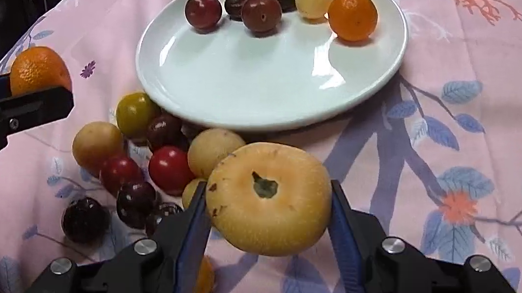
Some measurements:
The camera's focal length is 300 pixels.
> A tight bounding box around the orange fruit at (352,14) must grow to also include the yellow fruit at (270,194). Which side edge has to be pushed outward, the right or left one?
left
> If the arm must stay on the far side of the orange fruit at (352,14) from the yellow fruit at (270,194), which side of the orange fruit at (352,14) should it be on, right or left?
right
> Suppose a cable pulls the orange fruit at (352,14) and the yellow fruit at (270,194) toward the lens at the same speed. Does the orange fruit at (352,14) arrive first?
no
